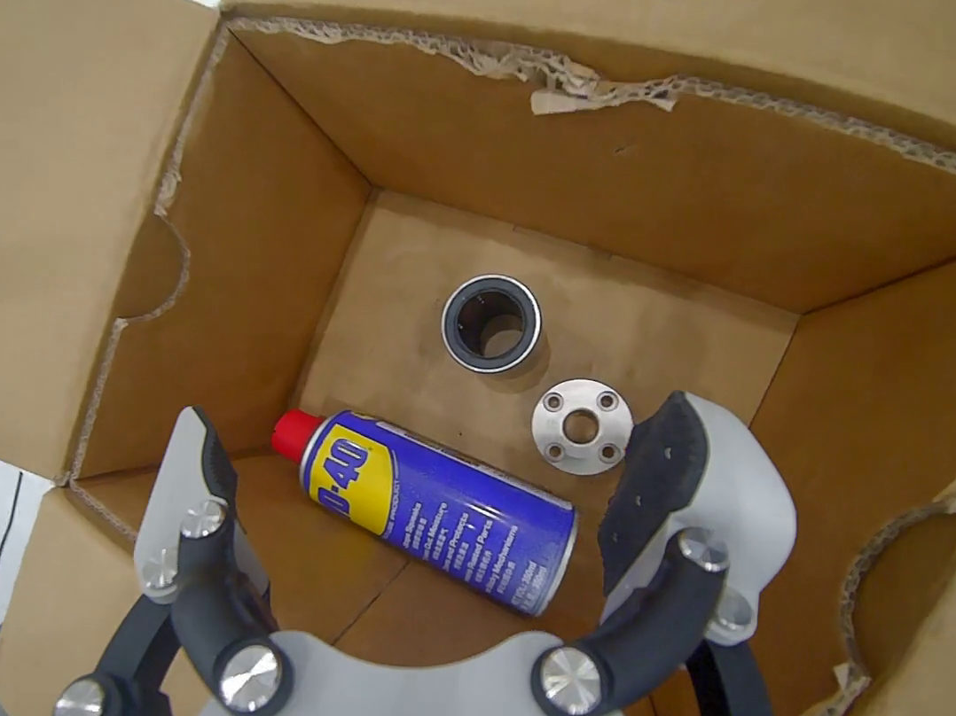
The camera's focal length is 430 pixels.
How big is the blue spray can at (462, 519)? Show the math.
Real span ≈ 19.3 cm
Edges: (274, 435), (566, 566)
Apparent span = √((566 − 274)² + (566 − 435)²) = 320 px
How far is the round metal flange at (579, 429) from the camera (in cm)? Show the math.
Real span ≈ 5.5 cm
Edges: (565, 470), (596, 381)
Apparent span = √((596 − 565)² + (470 − 381)²) = 94 px
Distance = focal length × real span / apparent span = 430 × 5.5 / 94 = 25.2 cm
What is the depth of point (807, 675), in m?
0.119
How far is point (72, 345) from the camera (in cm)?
18.6
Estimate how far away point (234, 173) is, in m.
0.206
